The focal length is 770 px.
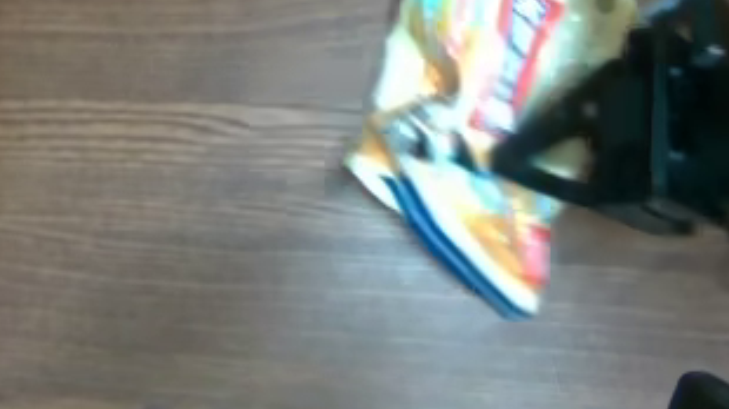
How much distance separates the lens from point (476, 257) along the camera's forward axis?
395 mm

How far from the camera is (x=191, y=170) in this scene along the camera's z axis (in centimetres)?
40.9

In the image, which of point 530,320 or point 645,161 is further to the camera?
point 530,320

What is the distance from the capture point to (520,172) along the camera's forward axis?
0.371 metres

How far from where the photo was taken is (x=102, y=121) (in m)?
0.409

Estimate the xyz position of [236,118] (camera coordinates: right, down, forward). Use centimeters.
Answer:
(-7.1, -4.7, 41.2)

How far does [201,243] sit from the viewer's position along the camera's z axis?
40.6 centimetres

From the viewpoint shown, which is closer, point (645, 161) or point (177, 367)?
point (645, 161)

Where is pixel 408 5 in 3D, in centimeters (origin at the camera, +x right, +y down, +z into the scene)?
(2.2, -10.3, 39.8)

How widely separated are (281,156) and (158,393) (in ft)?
0.463

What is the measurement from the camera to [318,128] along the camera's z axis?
414 millimetres

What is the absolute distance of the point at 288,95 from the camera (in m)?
0.415

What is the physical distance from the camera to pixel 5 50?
410mm

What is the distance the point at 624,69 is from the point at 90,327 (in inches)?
11.36

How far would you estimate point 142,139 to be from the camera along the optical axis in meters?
0.409

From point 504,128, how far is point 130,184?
0.198 meters

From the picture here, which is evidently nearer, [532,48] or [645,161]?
[645,161]

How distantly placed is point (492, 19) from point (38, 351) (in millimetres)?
295

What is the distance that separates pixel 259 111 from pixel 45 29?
134mm

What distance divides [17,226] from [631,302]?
326mm

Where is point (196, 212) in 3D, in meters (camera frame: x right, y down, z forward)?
(-0.091, 0.004, 0.407)
